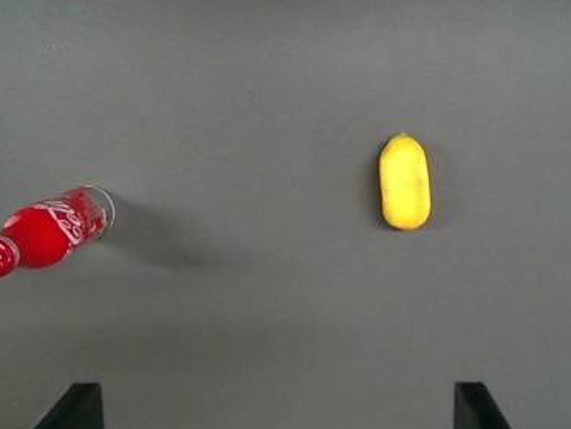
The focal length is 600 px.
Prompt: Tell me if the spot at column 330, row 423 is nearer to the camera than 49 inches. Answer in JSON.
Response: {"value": true}

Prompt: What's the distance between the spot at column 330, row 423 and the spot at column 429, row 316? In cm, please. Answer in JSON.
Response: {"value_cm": 15.3}

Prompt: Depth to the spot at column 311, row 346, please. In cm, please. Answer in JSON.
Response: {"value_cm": 61.1}

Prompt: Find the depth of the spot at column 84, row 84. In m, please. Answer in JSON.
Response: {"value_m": 0.573}

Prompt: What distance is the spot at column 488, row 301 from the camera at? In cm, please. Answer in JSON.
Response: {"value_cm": 59.5}

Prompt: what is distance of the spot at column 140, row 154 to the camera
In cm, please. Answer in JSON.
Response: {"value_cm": 58.3}

